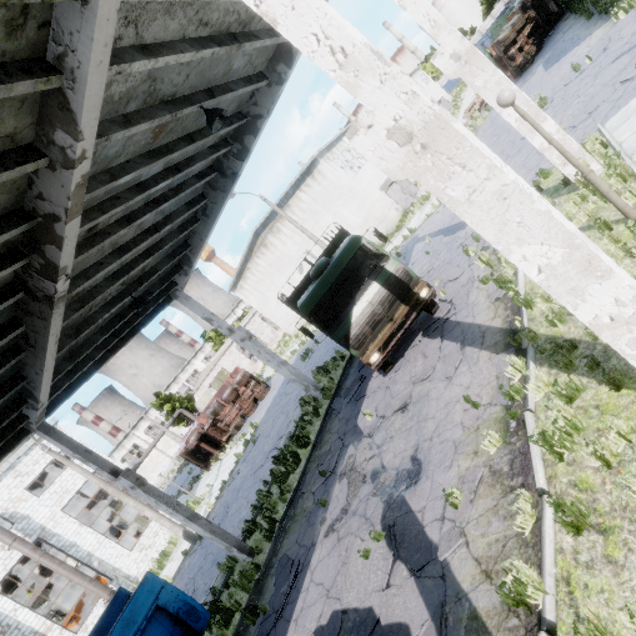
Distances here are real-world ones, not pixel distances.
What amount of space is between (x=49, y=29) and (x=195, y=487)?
114 ft

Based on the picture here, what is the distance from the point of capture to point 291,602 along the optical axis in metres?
9.15

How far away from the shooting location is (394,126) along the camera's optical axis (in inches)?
150

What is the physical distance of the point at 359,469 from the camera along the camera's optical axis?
10.4 meters

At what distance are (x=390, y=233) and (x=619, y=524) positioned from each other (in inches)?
1077

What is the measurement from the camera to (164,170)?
9.92 meters

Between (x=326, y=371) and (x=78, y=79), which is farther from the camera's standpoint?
(x=326, y=371)

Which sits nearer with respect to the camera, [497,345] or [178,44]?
[178,44]

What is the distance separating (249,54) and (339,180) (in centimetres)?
2044

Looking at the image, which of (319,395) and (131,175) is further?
(319,395)

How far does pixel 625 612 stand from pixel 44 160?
27.7ft

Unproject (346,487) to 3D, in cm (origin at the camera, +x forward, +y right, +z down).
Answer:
(1038, 77, 439)

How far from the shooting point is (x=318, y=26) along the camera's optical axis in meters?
3.53

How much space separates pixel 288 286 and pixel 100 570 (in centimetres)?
2410

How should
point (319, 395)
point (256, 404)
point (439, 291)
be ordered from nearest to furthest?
point (439, 291) → point (319, 395) → point (256, 404)

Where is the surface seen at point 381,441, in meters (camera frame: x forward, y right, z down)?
(10.32, 1.67, 3.20)

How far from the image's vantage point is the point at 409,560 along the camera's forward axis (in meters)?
6.64

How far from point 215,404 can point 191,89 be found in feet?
90.2

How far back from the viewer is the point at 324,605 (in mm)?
8025

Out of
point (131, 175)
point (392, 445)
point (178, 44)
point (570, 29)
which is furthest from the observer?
point (570, 29)

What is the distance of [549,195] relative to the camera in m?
11.0

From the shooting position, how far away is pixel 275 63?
1034cm

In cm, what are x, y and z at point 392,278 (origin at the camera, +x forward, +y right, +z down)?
(1105, 212, -112)
